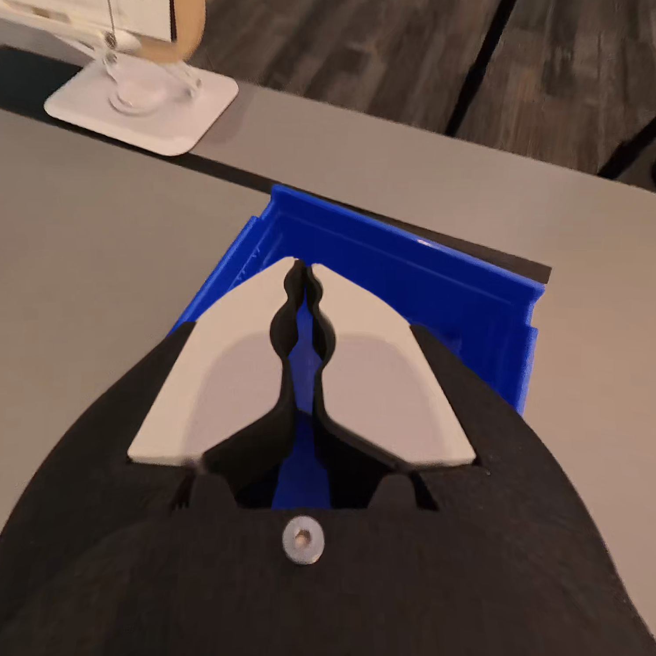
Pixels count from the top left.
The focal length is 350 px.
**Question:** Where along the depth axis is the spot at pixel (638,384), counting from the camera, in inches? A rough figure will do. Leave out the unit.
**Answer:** 13

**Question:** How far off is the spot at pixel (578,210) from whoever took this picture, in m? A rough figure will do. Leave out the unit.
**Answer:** 0.41

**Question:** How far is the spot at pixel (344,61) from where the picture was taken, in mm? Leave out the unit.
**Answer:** 1624

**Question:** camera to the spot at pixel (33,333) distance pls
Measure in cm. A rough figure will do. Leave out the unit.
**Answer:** 32

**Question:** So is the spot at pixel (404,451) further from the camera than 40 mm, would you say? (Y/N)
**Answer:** Y

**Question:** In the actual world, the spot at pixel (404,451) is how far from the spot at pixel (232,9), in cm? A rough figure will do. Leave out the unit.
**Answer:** 253

